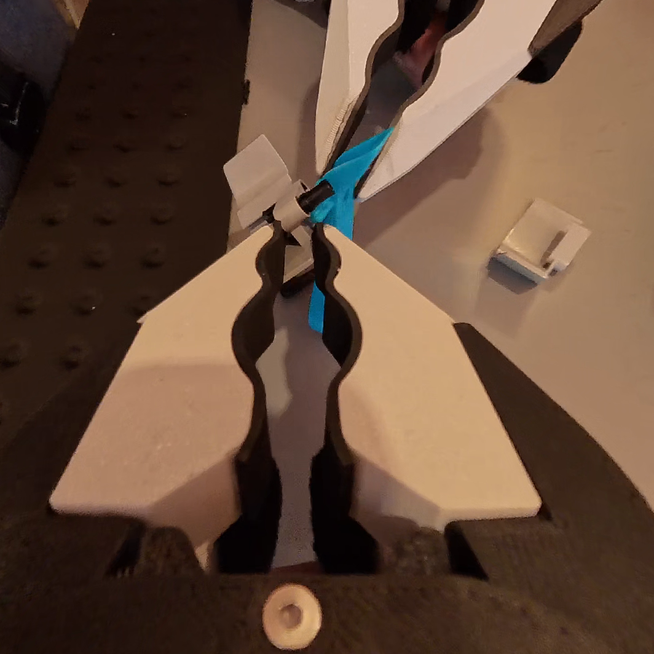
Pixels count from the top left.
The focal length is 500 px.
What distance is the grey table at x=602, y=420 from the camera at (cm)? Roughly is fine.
Approximately 20 centimetres.
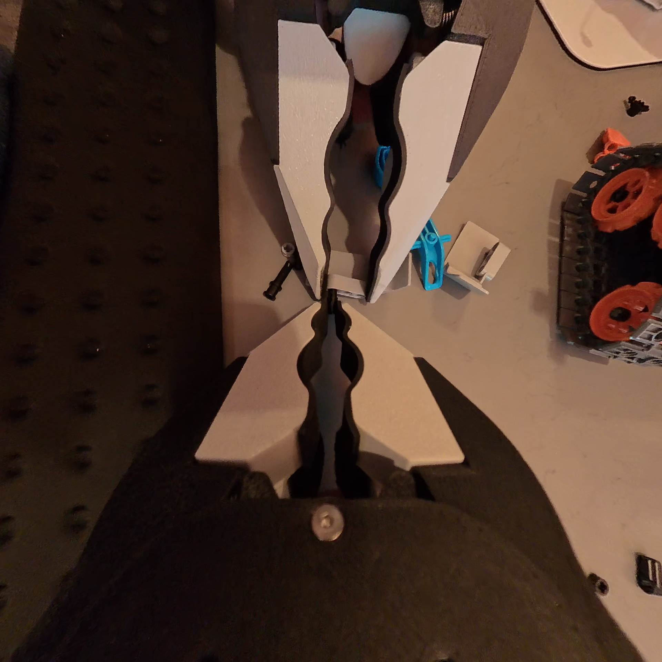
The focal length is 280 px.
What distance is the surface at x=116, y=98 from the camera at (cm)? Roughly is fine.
Approximately 14 centimetres.
